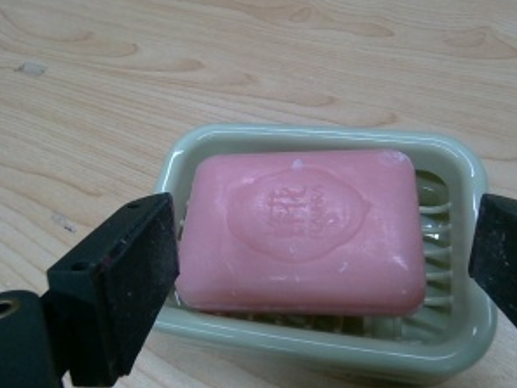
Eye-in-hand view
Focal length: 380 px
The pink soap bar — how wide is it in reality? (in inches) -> Approximately 2.1 inches.
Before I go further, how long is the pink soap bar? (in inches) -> About 2.9 inches.
